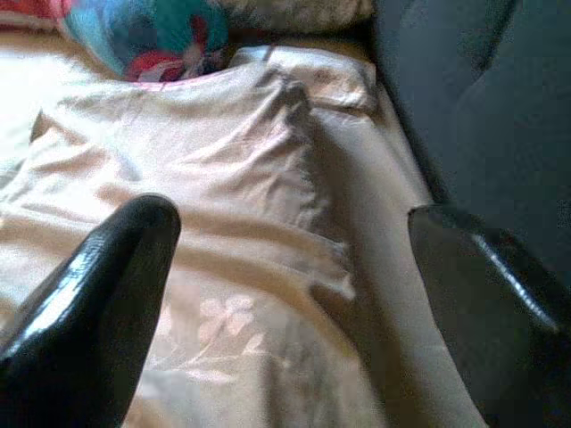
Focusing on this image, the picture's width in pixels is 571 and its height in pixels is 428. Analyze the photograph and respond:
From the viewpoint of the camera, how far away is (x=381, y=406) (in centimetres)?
22.9

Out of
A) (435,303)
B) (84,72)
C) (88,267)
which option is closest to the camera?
(88,267)

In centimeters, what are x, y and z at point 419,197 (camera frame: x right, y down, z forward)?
(19.1, -1.6, 50.3)

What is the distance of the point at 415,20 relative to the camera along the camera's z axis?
53.3 centimetres

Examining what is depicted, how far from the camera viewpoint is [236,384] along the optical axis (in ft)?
0.702

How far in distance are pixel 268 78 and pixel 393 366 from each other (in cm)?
38.0

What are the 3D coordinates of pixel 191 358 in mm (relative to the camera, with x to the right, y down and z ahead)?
(-61, 98, 232)

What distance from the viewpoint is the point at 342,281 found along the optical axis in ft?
0.934

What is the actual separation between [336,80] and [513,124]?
36.7 centimetres

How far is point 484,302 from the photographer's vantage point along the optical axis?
0.071 metres

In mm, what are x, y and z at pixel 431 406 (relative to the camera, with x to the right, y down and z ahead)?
(133, 179, 319)

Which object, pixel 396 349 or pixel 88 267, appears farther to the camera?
pixel 396 349

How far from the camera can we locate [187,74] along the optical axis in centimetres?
62.7

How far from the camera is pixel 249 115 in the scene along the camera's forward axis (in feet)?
1.414

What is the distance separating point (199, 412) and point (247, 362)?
3.8cm

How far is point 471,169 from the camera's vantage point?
40.0 centimetres

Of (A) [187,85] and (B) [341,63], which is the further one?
(B) [341,63]

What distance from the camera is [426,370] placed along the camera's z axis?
342 millimetres

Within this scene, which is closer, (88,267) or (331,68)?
(88,267)

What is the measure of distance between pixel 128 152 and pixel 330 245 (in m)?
0.262

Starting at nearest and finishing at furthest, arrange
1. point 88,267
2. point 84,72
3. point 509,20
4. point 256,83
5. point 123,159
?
point 88,267 → point 509,20 → point 123,159 → point 256,83 → point 84,72

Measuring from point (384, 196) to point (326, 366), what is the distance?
1.036ft

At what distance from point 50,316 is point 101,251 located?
0.043 feet
